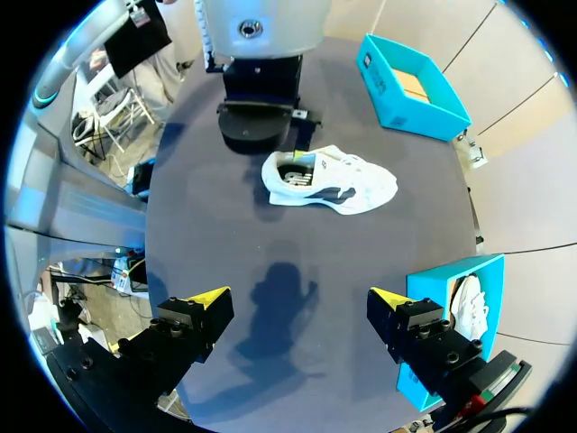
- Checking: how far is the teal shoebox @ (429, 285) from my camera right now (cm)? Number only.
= 31.1
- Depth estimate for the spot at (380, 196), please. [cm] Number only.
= 36.8
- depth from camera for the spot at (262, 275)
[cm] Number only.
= 37.5
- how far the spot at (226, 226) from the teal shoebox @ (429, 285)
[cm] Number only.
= 44.8
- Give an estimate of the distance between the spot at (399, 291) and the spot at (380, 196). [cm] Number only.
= 23.5
